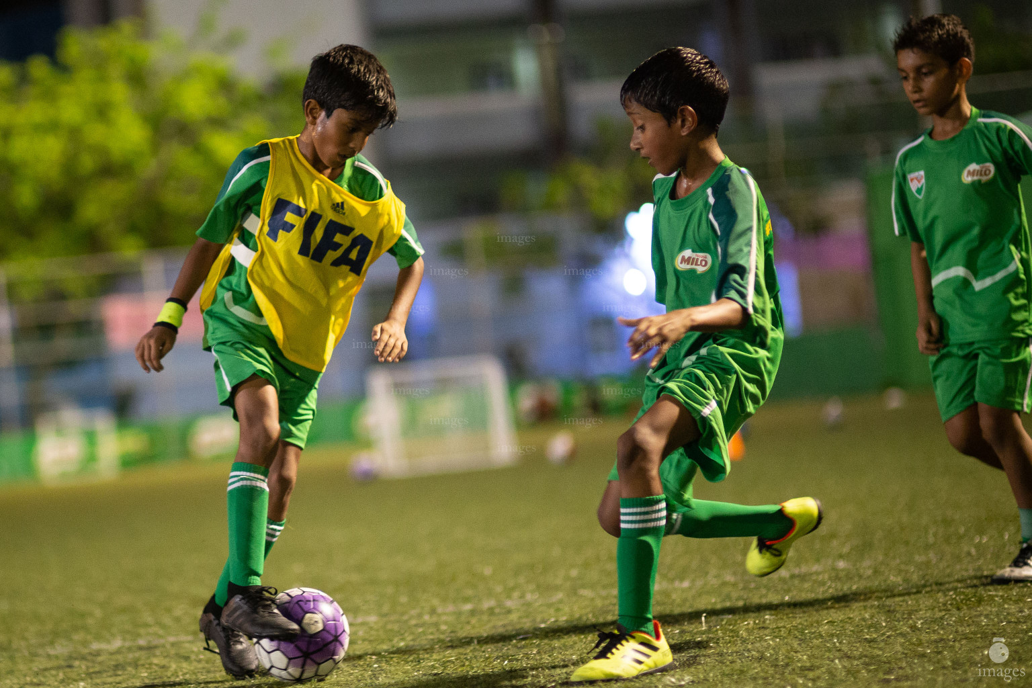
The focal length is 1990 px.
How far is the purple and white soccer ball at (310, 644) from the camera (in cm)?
589.5
